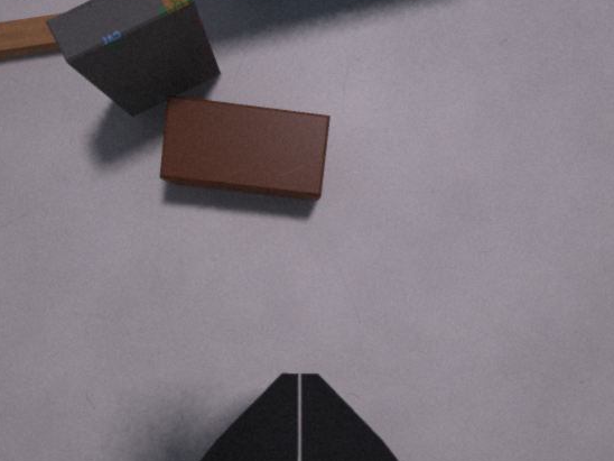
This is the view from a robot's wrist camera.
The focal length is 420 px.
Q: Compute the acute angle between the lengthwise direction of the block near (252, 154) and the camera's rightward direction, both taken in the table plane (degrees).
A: 6
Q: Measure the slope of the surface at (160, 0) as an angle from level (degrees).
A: 0
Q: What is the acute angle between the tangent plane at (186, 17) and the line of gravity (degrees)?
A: 0
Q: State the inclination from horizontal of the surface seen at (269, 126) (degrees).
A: 0
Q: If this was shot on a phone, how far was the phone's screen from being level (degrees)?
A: 3
